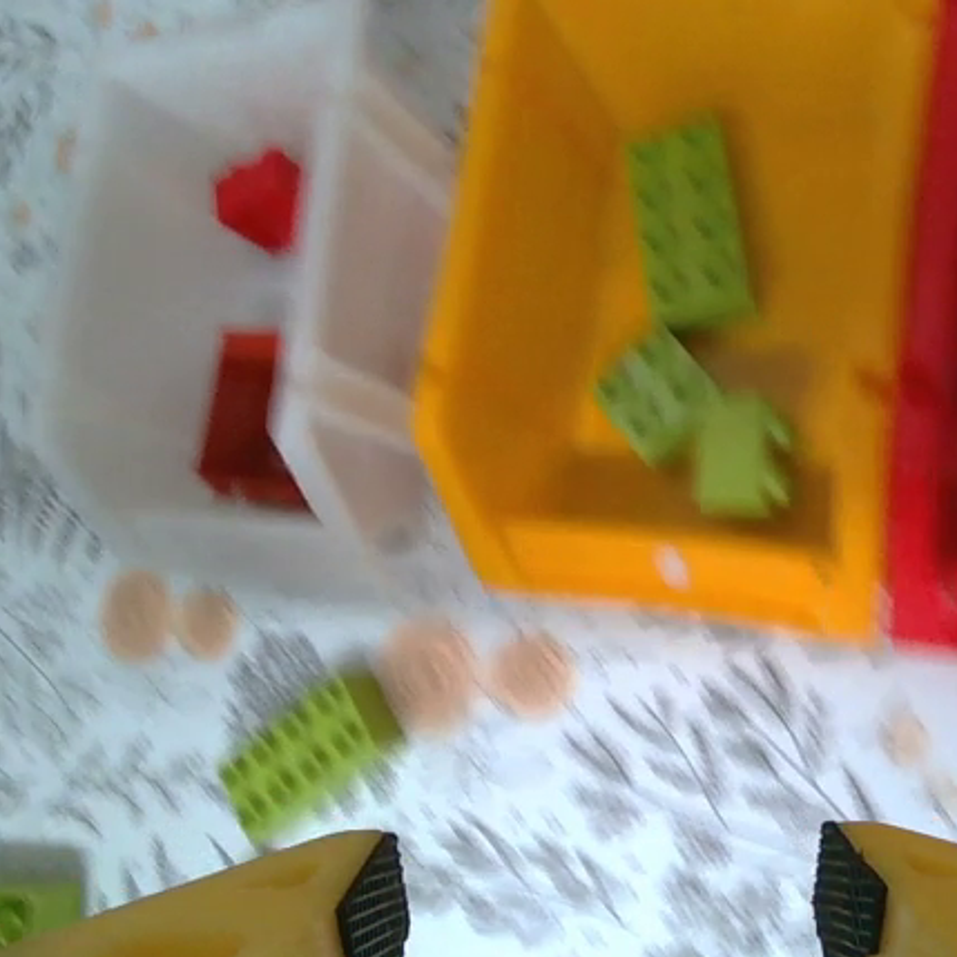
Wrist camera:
Seen from the wrist camera, is moving the orange-yellow container at [813, 83] toward the white bin at [159, 277] a move to the right or to the left? Answer: left
If the gripper moves 20 centimeters straight forward, do its fingertips overshoot the position level with the white bin at [159, 277]? Reply YES or NO. Answer: NO
The orange-yellow container at [813, 83] is the goal: which vertical direction on screen gets the white bin at [159, 277] there? Answer: up
